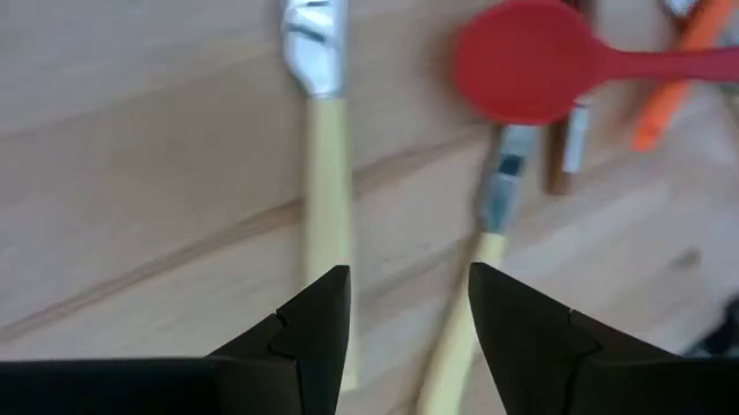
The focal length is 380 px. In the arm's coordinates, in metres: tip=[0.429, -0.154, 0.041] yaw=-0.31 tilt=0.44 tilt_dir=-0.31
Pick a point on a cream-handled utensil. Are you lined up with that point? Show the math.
Cream-handled utensil: pixel (314, 19)
Going straight down, the gripper lands at: (363, 236)
Offset right in the picture ≈ -0.012 m
Offset up in the picture ≈ 0.072 m
Picture right, in the arm's axes = (cos(yaw), sin(yaw)) = (cos(-0.31), sin(-0.31)) = (0.952, -0.305)
Picture up, in the arm's axes = (-sin(yaw), cos(yaw)) = (0.305, 0.952)
Move = offset right × picture right + offset up × picture up = -0.012 × (0.952, -0.305) + 0.072 × (0.305, 0.952) = (0.011, 0.072) m
New position = tip + move = (0.429, -0.154) + (0.011, 0.072) = (0.440, -0.082) m
Distance to move = √(0.011² + 0.072²) = 0.073 m
Lined up (within 0.02 m)? 0.073 ≥ 0.02, so no
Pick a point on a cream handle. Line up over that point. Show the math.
Cream handle: pixel (329, 232)
Going straight down, the gripper lands at: (363, 236)
Offset right in the picture ≈ -0.012 m
Offset up in the picture ≈ 0.005 m
Picture right, in the arm's axes = (cos(yaw), sin(yaw)) = (cos(-0.31), sin(-0.31)) = (0.952, -0.305)
Picture up, in the arm's axes = (-sin(yaw), cos(yaw)) = (0.305, 0.952)
Move = offset right × picture right + offset up × picture up = -0.012 × (0.952, -0.305) + 0.005 × (0.305, 0.952) = (-0.010, 0.008) m
New position = tip + move = (0.429, -0.154) + (-0.010, 0.008) = (0.419, -0.146) m
Distance to move = √((-0.010)² + 0.008²) = 0.013 m
Lined up already (within 0.02 m)? 0.013 < 0.02, so yes
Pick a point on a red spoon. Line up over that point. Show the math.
Red spoon: pixel (532, 59)
Going straight down, the gripper lands at: (363, 236)
Offset right in the picture ≈ 0.060 m
Offset up in the picture ≈ 0.060 m
Picture right, in the arm's axes = (cos(yaw), sin(yaw)) = (cos(-0.31), sin(-0.31)) = (0.952, -0.305)
Picture up, in the arm's axes = (-sin(yaw), cos(yaw)) = (0.305, 0.952)
Move = offset right × picture right + offset up × picture up = 0.060 × (0.952, -0.305) + 0.060 × (0.305, 0.952) = (0.075, 0.039) m
New position = tip + move = (0.429, -0.154) + (0.075, 0.039) = (0.504, -0.115) m
Distance to move = √(0.075² + 0.039²) = 0.085 m
Lined up already (within 0.02 m)? 0.085 ≥ 0.02, so no
